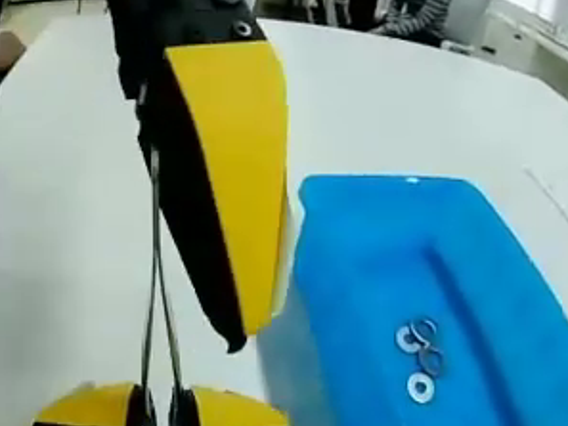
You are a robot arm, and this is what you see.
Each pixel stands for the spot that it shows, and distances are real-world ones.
how far between point (33, 293) and point (327, 136) Looks like 10.6 inches.
How far into the scene is point (33, 293), counting from the camera? Depth: 6.6 inches.
What is the distance between the camera and point (109, 295)? I'd say 7.1 inches.
What depth would a depth sensor at the camera report for point (459, 384)? Somewhere near 7.3 inches.
I want to know how far point (333, 264) is from the camera. Point (333, 264) sits about 6.7 inches away.
